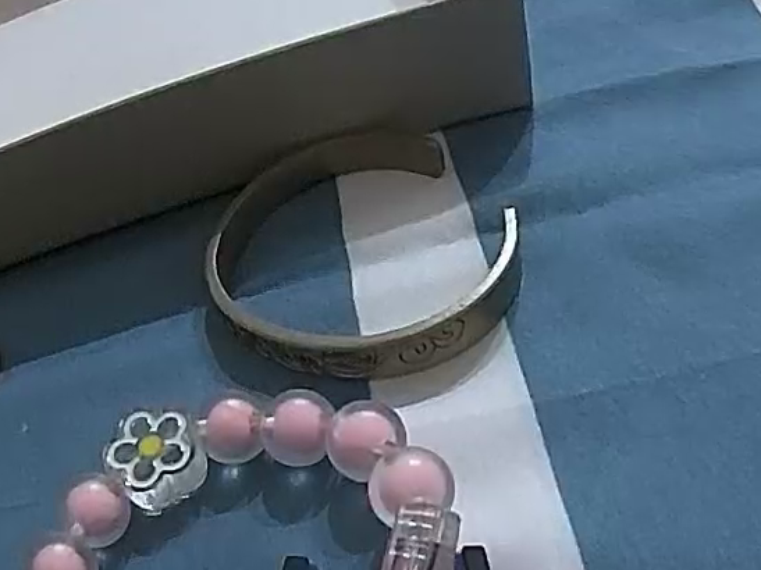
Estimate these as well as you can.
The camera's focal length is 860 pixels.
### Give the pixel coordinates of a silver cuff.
[374, 285]

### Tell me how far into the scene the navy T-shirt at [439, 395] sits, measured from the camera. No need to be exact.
This image doesn't seem to have a navy T-shirt in it.

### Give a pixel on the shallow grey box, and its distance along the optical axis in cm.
[54, 160], 19 centimeters

